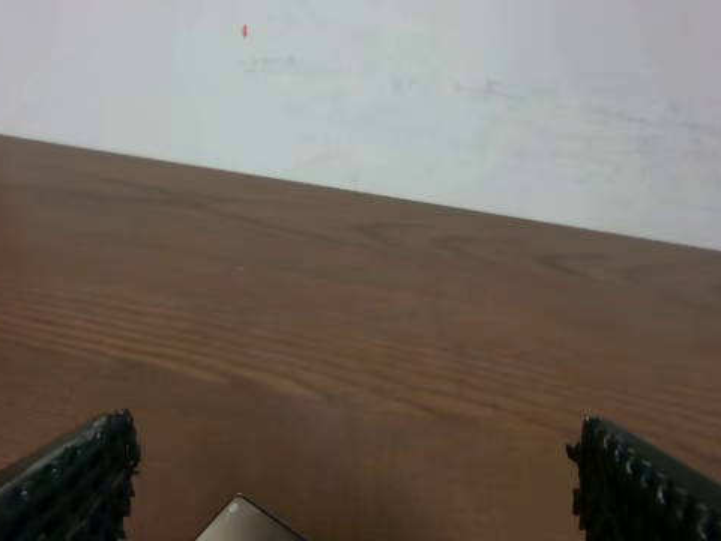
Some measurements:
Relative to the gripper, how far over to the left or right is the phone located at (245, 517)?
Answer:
Best guess: 60mm to the left.
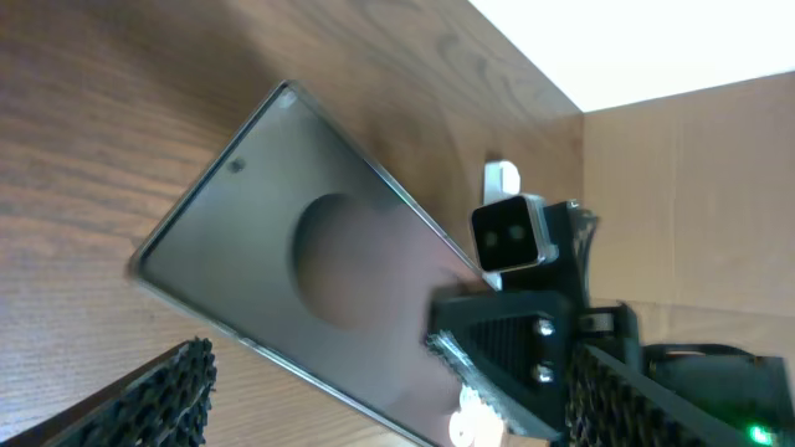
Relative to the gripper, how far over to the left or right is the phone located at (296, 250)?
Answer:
Best guess: 31mm to the left.
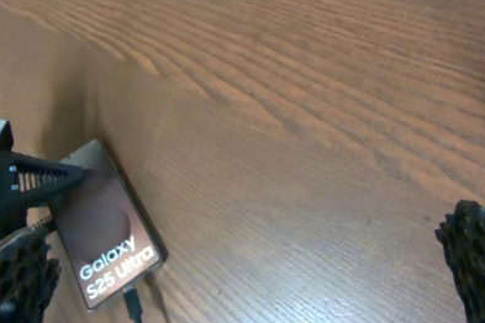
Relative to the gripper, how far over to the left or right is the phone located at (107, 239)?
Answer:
Best guess: 122mm to the left.
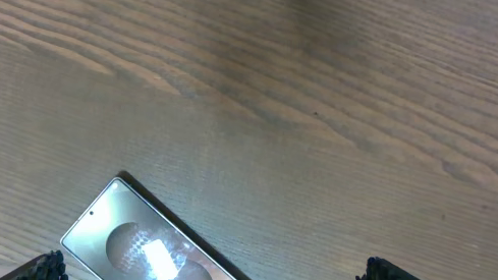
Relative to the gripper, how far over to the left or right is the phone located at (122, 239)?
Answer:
Best guess: 83mm to the left.
